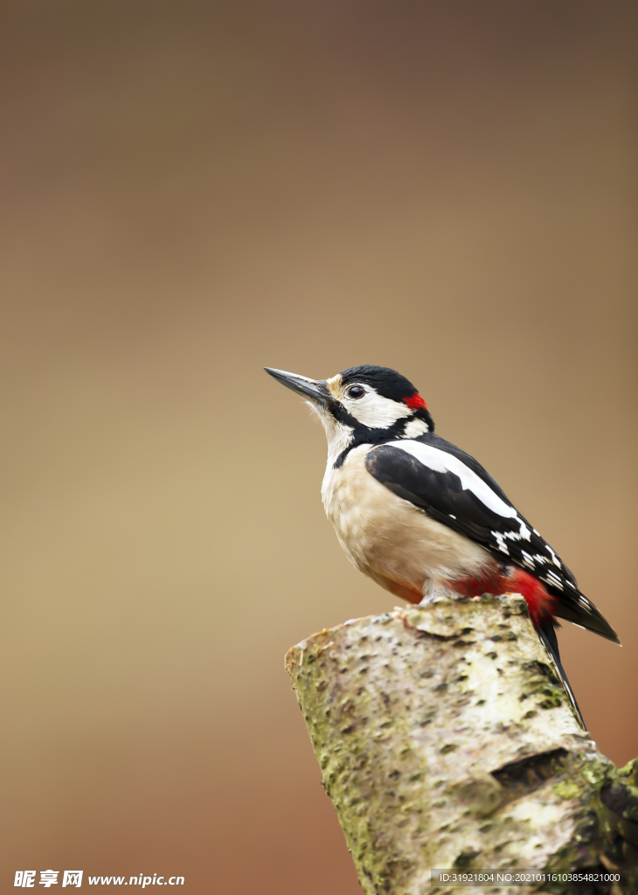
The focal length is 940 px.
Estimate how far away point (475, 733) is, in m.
0.295
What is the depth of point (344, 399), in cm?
44.8
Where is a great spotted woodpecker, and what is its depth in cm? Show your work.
Location: (429, 508)
Endpoints: (266, 368), (583, 722)
Span in the image = sqrt((583 - 266)^2 + (722 - 368)^2) = 475 px
Actual span ≈ 20.0 cm
Depth = focal length * actual span / span in the image = 940 * 20.0 / 475 = 39.6 cm
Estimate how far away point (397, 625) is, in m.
0.316
